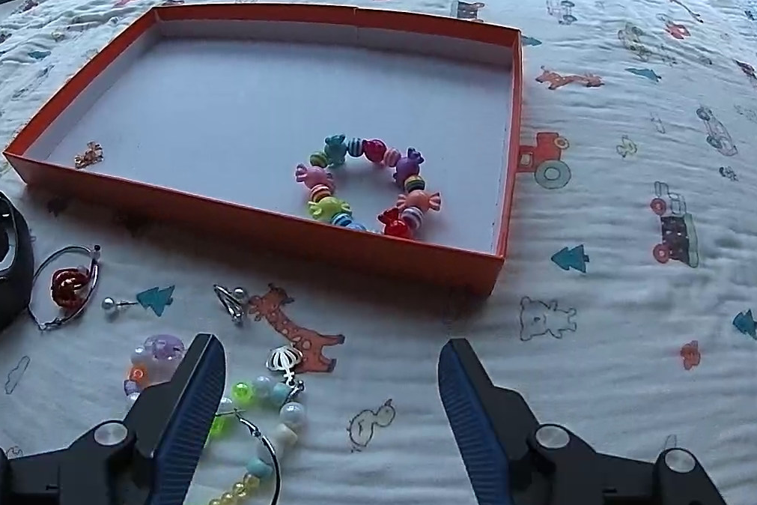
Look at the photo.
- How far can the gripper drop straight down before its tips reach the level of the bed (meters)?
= 0.050
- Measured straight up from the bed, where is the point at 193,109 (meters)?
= 0.000
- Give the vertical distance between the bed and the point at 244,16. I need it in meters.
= 0.017
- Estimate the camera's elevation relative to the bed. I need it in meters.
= 0.173
